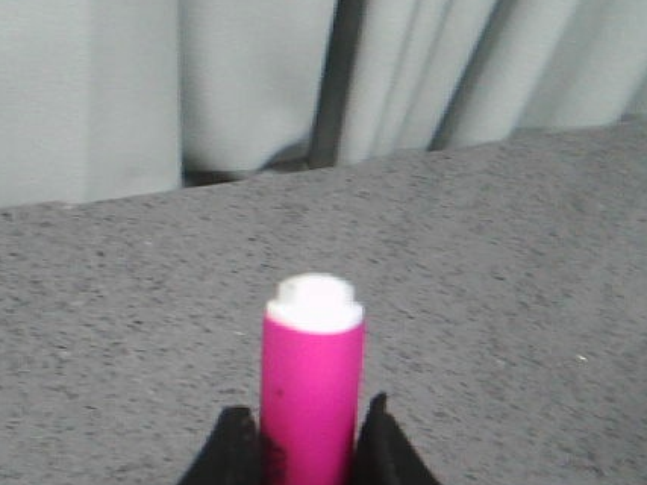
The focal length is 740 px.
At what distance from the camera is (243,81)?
1.350 feet

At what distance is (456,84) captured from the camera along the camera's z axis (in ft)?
1.61

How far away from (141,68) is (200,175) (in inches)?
4.39

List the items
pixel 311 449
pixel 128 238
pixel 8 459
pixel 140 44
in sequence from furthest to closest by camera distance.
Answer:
pixel 128 238, pixel 140 44, pixel 8 459, pixel 311 449

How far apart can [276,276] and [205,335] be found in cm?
5.3

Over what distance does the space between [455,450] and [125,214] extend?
7.39 inches

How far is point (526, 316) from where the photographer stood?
383mm

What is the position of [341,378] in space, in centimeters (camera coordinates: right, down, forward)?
(0.2, 1.8, 9.8)

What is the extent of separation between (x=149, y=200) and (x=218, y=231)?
3.9 cm

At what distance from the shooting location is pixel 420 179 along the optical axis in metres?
0.45

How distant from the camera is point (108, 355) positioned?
29.8 centimetres

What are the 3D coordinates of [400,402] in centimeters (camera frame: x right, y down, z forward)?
(3.3, 6.9, 32.0)

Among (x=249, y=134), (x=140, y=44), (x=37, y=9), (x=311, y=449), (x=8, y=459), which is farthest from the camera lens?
(x=249, y=134)

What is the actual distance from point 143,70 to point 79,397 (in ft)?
0.46

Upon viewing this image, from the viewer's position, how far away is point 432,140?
20.19 inches

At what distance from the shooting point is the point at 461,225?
16.83 inches

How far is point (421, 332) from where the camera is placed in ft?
1.16

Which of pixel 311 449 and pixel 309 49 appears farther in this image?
pixel 309 49

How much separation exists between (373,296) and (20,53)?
18.8 cm

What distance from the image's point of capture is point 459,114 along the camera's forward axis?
0.51 m

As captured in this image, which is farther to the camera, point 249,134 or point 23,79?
point 249,134

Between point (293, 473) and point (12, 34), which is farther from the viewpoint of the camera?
point (12, 34)

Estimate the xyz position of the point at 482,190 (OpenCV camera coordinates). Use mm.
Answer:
(97, -32, 460)
